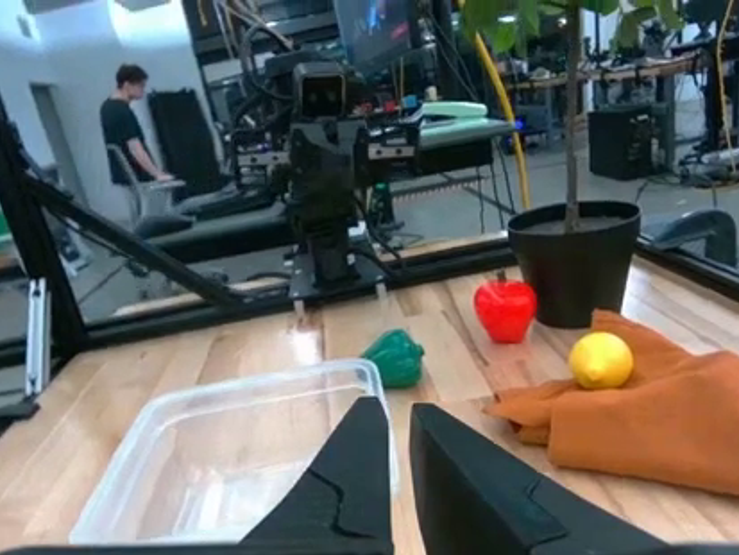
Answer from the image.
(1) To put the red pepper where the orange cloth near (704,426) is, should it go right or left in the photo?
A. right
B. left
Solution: A
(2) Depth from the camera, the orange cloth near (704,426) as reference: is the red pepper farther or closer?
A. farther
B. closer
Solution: A
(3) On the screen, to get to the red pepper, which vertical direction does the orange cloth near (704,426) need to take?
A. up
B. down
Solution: A
